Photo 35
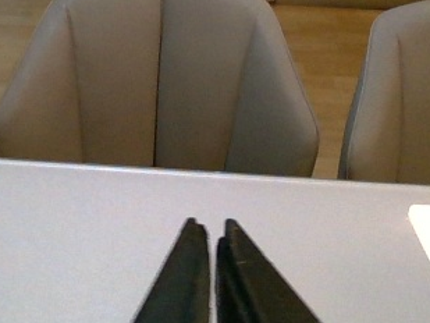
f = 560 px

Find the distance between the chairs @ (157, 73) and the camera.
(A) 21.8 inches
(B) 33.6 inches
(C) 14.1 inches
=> (B)
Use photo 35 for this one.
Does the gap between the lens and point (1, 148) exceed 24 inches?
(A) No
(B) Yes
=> (B)
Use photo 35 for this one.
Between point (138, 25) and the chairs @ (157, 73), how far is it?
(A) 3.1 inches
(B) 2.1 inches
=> (A)
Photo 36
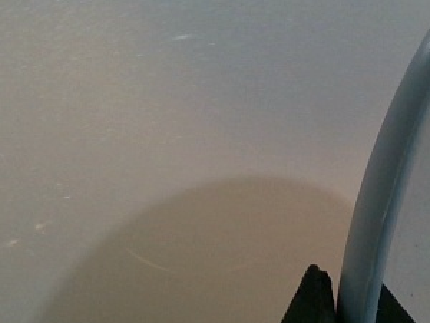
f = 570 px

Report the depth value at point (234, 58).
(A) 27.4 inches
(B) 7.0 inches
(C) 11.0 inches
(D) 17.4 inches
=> (C)
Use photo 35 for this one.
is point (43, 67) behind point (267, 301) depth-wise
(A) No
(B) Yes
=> (B)
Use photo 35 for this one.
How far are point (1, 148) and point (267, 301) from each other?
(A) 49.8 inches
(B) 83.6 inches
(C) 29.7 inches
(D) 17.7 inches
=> (C)
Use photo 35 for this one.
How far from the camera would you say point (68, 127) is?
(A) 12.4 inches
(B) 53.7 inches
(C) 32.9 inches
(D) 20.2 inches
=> (C)
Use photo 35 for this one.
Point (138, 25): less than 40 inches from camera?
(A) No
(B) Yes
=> (B)
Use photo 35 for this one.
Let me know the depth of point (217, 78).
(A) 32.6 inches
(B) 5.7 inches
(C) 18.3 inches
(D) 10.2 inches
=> (A)
